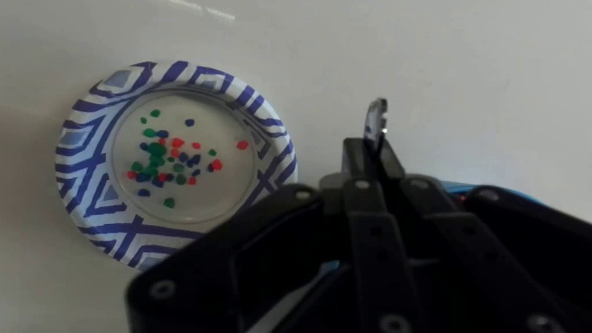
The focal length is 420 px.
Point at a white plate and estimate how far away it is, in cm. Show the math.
Position in the image: (76, 163)
Edges: (65, 207), (261, 94)
Span in the image = sqrt((261 - 65)^2 + (207 - 94)^2) = 226 px
Real span: about 14.2 cm
Distance = focal length * real span / span in the image = 420 * 14.2 / 226 = 26.4 cm
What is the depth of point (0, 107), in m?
0.280
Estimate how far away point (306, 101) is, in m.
0.293
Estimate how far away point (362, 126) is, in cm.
30.2
